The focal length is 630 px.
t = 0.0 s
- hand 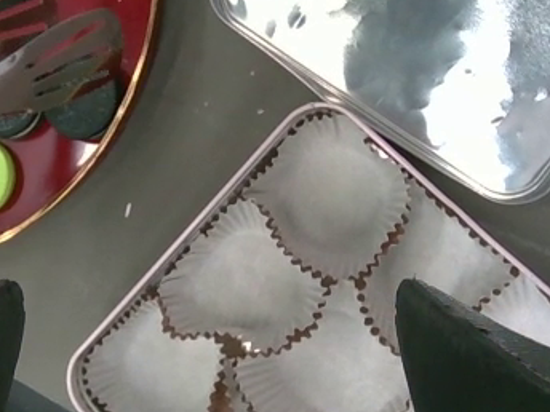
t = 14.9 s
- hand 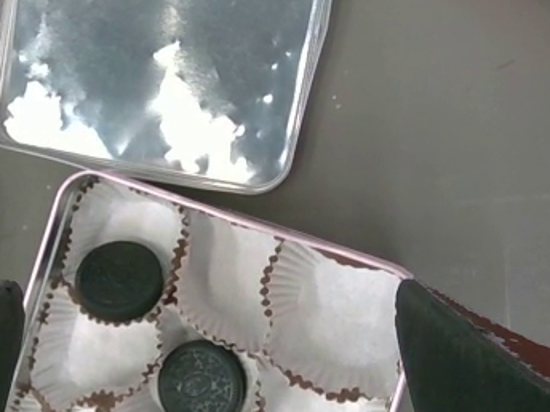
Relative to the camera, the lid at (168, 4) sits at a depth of 33.8 centimeters.
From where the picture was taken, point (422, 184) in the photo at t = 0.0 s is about 26.5 centimeters away.
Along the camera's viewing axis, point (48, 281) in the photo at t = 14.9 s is 31.3 centimeters out.
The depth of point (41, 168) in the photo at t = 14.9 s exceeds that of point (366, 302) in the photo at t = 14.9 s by 6.9 centimeters.
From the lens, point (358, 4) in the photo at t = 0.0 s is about 29.9 centimeters away.
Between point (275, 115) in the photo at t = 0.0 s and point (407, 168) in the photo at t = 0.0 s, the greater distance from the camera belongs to point (275, 115) in the photo at t = 0.0 s.
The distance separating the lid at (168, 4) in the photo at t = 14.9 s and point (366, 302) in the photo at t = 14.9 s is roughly 19.0 centimeters.
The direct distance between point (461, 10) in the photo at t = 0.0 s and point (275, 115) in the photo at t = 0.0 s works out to 9.9 centimeters.
